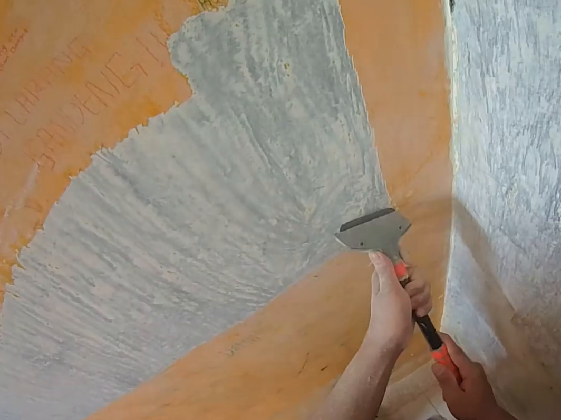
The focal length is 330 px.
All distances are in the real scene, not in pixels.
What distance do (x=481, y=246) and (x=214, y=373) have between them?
0.50m

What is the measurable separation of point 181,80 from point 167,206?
113 mm

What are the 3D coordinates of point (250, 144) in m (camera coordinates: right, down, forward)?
(-0.026, -0.055, 0.272)

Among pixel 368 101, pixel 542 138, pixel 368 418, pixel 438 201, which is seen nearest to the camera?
pixel 542 138

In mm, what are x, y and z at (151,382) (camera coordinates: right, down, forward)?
(-233, 275, 463)

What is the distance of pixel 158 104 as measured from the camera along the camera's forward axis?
219mm

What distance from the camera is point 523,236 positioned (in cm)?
29.4

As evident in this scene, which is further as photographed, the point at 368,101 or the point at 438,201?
the point at 438,201

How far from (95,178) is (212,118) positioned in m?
0.10

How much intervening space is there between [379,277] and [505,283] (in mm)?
211

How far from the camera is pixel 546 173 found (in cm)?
21.4

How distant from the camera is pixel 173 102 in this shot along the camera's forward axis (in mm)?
223

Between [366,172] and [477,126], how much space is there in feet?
0.43

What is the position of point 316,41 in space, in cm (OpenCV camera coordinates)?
(2.2, -13.2, 22.7)

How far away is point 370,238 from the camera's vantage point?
1.240ft

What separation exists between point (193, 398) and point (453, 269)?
0.60 m

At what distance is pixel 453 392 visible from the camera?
34.0 cm

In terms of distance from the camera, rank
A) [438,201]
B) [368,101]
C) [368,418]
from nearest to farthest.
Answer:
[368,101], [368,418], [438,201]

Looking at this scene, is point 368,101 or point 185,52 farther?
point 368,101

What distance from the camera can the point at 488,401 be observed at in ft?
1.03

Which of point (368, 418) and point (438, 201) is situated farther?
point (438, 201)

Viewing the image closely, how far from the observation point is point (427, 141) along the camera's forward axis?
13.28 inches

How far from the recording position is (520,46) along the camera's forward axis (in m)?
0.17
